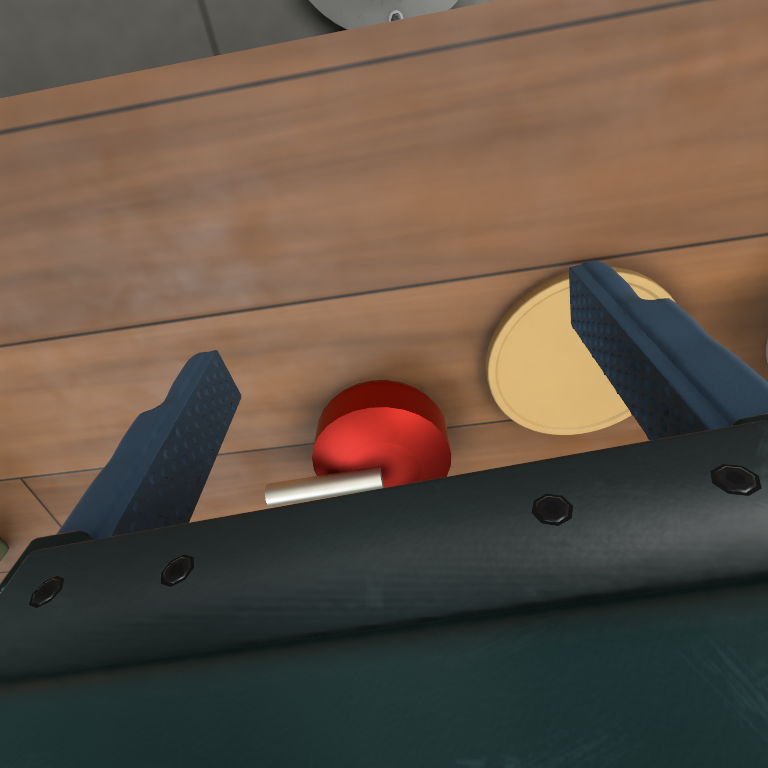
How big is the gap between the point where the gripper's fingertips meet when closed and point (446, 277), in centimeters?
16.0

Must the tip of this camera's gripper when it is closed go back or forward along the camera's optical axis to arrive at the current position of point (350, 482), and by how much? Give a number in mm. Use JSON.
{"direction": "forward", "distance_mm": 170}

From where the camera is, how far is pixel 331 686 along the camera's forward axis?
0.154 feet

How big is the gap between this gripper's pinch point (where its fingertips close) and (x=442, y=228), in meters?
0.154

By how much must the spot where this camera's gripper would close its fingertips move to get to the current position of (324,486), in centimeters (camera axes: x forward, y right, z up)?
(17.1, -4.3, -8.5)

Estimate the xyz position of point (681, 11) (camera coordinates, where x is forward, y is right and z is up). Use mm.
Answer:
(223, 140, 175)

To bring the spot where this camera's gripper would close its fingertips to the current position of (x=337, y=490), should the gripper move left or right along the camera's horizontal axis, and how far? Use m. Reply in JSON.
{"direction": "left", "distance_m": 0.034}

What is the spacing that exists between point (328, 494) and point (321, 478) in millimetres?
12

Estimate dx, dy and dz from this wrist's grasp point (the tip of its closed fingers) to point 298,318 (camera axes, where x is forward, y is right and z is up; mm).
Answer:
(163, -59, 28)

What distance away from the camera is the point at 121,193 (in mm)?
270

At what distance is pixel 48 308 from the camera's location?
0.311 m

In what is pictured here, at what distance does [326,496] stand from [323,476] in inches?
0.54

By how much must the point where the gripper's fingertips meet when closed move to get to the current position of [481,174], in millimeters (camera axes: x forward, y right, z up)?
(112, 52, 101)

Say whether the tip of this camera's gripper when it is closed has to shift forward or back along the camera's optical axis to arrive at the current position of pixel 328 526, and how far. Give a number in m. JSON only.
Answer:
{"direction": "back", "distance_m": 0.087}

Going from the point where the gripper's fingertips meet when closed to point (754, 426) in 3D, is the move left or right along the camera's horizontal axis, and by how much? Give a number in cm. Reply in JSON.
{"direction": "right", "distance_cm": 4.5}

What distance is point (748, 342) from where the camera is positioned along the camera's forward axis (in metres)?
0.325

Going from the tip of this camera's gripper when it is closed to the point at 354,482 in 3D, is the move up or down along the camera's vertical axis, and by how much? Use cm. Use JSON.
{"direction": "down", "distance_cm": 8.2}

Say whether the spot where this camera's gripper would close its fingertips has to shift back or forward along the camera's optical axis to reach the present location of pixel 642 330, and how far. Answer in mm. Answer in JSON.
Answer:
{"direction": "back", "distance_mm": 48}

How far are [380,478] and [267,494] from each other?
0.078 m

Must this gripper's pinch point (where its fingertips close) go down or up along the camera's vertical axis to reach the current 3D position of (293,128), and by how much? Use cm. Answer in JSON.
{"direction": "up", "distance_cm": 12.0}
